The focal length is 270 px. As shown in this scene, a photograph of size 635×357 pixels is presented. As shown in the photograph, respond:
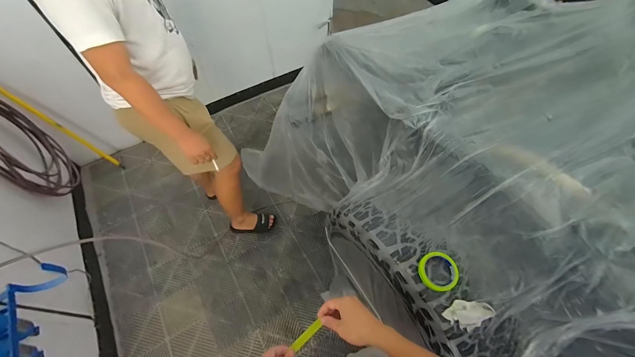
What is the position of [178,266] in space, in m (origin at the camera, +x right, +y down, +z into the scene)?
(-0.818, 0.520, 1.575)

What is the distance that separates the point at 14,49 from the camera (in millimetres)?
1535

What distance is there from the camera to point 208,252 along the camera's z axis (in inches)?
63.21

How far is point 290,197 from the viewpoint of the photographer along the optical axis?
5.847 ft

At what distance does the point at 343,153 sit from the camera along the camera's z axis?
1359 mm

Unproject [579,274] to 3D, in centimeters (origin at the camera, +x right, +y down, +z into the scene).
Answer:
(65.0, 23.9, 66.5)

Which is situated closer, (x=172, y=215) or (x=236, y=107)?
(x=172, y=215)

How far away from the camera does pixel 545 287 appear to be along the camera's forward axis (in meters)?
0.70

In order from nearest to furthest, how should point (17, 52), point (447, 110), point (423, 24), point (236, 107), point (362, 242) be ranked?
point (362, 242)
point (447, 110)
point (423, 24)
point (17, 52)
point (236, 107)

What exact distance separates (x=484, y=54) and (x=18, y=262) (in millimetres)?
2076

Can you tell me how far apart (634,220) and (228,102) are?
2.37 m

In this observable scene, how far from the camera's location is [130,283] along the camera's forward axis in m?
1.54

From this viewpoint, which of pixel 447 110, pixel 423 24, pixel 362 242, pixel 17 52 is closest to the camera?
pixel 362 242

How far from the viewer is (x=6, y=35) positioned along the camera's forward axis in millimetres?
1490

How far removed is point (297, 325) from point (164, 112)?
46.68 inches

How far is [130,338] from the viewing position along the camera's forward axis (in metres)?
1.39

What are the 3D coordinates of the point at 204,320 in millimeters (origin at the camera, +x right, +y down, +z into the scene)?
(-600, 753, 1423)

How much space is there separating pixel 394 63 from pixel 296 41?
4.488 feet

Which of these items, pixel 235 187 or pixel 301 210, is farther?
pixel 301 210

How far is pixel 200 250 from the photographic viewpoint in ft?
5.29

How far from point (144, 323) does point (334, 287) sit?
103.5 centimetres

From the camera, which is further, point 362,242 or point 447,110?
point 447,110

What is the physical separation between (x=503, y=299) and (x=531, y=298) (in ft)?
0.35
